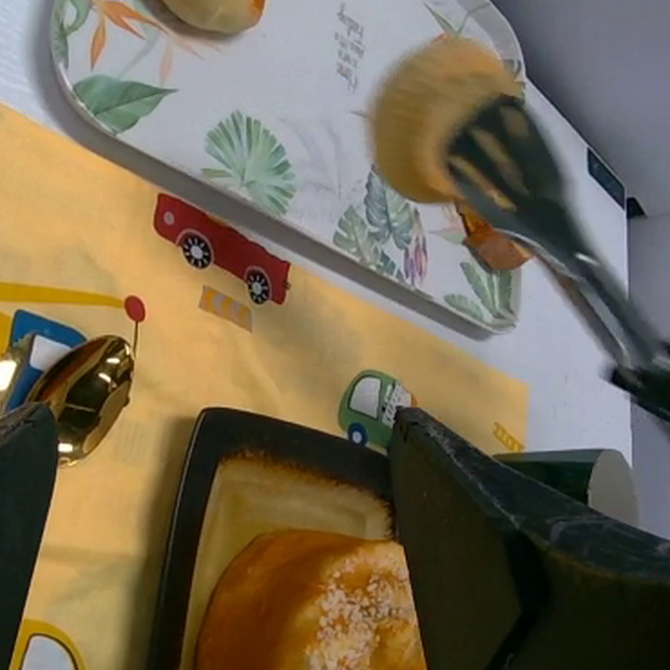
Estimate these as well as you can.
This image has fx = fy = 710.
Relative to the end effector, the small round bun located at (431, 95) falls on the right.
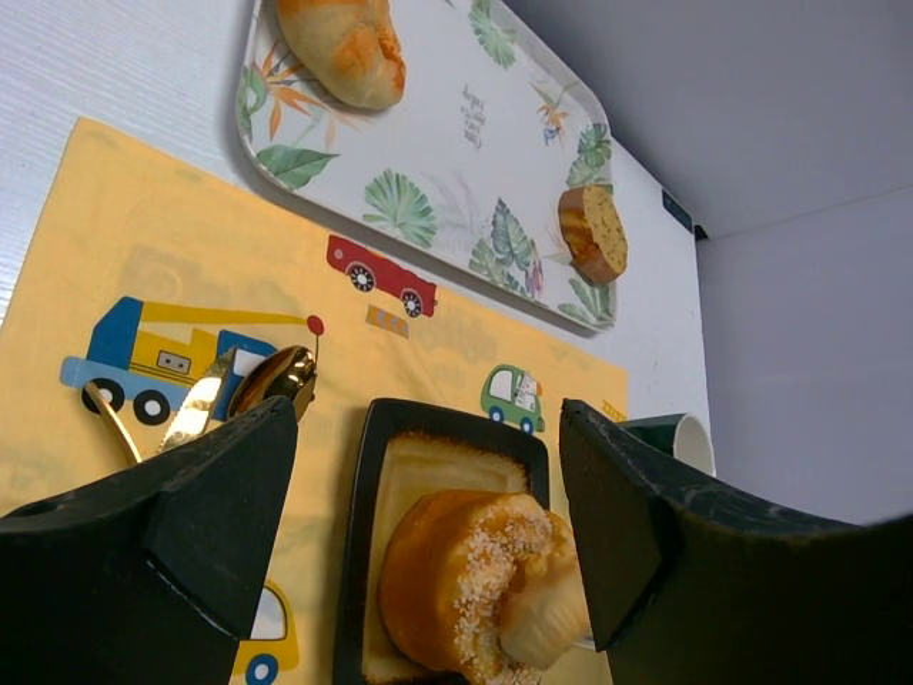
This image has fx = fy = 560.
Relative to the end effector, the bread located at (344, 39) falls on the left.
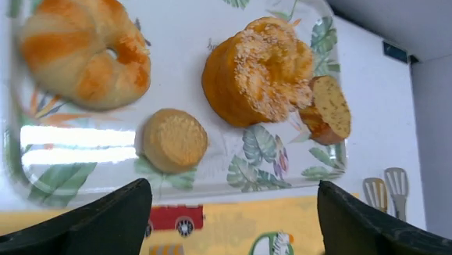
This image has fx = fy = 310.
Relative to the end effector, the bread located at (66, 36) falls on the left.
